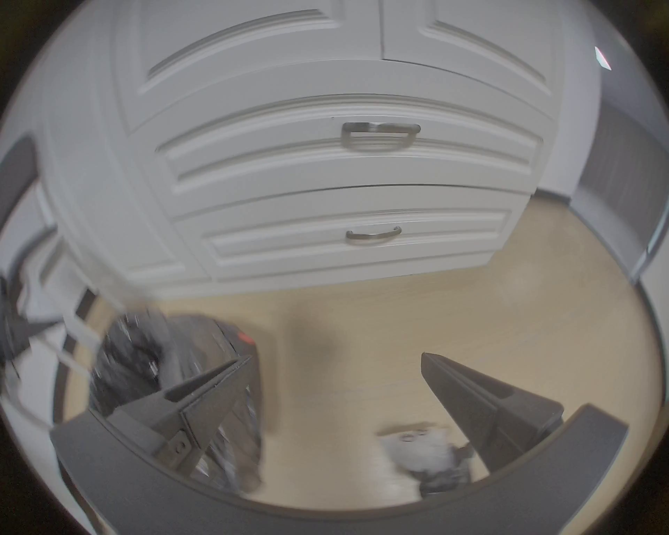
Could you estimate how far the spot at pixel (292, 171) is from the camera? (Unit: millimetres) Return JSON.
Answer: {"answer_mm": 247}
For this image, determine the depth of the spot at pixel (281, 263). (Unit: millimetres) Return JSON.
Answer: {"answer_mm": 389}
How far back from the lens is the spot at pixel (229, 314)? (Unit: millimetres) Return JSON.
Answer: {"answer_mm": 434}
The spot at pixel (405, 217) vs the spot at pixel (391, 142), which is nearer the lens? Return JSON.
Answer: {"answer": "spot at pixel (391, 142)"}
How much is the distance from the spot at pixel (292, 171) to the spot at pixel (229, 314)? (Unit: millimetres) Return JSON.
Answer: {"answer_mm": 395}
